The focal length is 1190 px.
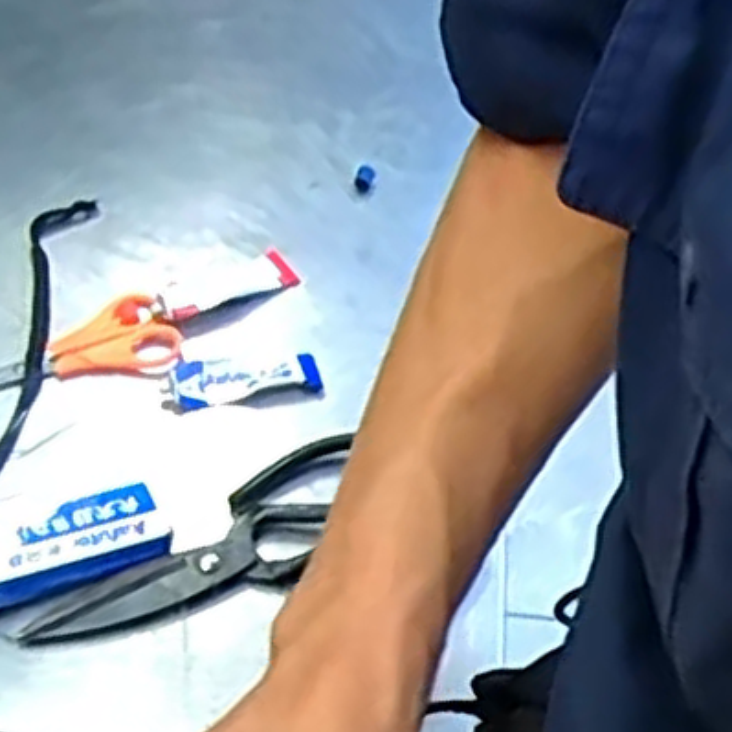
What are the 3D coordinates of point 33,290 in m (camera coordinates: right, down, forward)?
(-0.174, -0.039, 0.626)

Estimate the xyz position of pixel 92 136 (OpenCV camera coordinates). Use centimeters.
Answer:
(-16.4, -13.6, 72.8)

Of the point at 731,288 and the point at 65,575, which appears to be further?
the point at 65,575

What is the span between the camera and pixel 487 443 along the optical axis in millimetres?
373

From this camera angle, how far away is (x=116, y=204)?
685mm

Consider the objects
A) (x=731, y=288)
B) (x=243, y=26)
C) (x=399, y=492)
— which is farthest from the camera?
(x=243, y=26)

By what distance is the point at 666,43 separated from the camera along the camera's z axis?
0.273 metres

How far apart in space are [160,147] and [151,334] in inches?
6.54

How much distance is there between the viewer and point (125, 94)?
2.510 feet

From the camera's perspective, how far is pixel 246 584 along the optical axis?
1.674ft

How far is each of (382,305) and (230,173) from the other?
13.8 centimetres

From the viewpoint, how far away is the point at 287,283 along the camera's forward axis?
0.653 meters

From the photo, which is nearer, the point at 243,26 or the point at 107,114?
the point at 107,114

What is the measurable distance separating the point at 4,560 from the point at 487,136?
25.7 cm

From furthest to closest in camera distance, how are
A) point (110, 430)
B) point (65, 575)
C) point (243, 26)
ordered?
point (243, 26) > point (110, 430) > point (65, 575)

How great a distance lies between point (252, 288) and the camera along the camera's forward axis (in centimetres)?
64.1

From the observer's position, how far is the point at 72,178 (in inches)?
27.50

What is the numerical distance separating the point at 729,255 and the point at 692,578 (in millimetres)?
75

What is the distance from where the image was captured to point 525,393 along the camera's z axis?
378mm

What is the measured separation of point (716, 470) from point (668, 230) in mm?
67

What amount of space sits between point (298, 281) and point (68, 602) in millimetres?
231

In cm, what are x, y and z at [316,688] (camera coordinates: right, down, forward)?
(-1.4, 9.2, 33.4)

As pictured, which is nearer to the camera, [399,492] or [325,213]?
[399,492]
